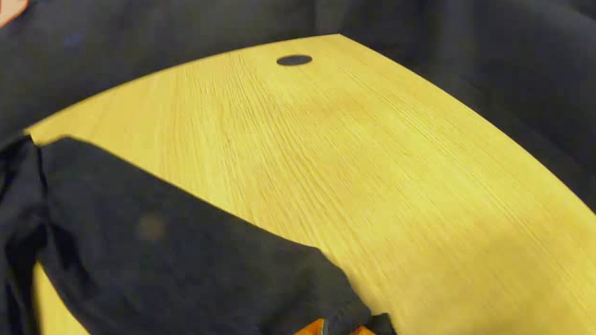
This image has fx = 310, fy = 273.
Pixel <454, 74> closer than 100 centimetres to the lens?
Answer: Yes.
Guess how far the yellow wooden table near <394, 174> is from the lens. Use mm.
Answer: Approximately 248 millimetres.
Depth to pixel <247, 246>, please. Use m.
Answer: 0.194 metres or so.
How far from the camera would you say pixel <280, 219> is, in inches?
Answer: 8.6 inches, roughly.
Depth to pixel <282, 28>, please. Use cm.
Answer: That's 65.1 centimetres.
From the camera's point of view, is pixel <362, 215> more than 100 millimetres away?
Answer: Yes.
